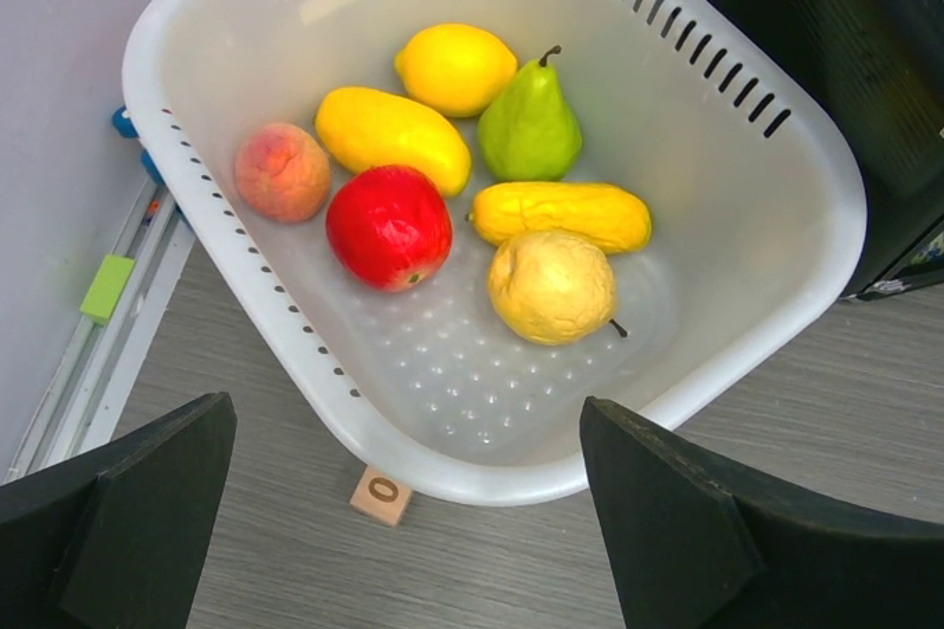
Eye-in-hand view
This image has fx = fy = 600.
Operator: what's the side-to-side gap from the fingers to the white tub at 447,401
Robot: Roughly 2.4 cm to the right for the white tub.
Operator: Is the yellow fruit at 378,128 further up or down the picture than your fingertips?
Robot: The yellow fruit at 378,128 is further up in the picture.
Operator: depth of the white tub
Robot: Roughly 39.4 cm.
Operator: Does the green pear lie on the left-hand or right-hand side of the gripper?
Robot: My answer: right.
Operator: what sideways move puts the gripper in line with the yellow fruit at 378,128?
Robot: Approximately 2.2 cm to the left.
